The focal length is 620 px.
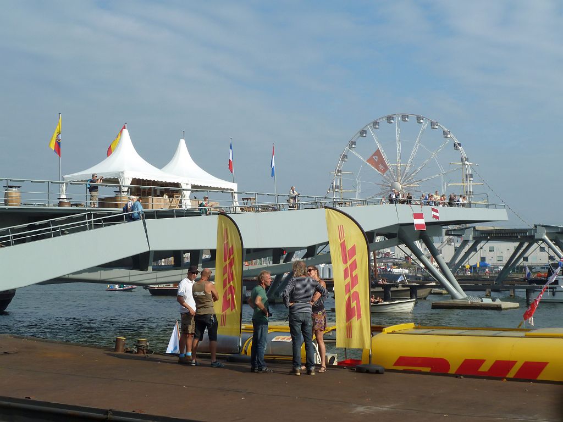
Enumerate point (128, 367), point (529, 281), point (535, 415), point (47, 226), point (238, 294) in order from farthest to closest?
point (529, 281), point (47, 226), point (238, 294), point (128, 367), point (535, 415)

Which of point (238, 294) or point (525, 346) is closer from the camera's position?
point (525, 346)

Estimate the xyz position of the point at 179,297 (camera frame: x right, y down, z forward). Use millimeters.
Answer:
(-1938, 1645, 11836)

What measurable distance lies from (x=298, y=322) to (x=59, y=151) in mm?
27760

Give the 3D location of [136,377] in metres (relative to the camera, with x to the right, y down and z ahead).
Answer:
(-2.33, 2.68, 10.03)

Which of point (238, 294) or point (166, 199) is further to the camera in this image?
point (166, 199)

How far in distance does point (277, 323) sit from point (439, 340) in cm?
804

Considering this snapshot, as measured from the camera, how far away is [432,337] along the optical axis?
11.6 metres

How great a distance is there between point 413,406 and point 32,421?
4.77m

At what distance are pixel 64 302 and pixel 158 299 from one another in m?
10.9

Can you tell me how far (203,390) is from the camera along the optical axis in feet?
29.2

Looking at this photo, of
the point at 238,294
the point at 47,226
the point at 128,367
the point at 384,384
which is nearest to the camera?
the point at 384,384

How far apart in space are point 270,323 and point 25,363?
7.96 metres

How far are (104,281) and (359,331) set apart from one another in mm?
20984

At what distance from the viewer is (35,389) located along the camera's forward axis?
8.93 meters

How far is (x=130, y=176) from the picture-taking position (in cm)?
3200

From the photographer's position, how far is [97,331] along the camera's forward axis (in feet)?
110

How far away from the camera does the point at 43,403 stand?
7906mm

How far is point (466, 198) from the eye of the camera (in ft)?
176

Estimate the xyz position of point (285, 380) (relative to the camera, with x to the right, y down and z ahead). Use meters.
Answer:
(0.07, 2.68, 9.84)

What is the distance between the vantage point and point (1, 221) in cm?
2873

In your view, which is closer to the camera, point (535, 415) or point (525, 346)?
point (535, 415)

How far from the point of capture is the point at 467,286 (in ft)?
226
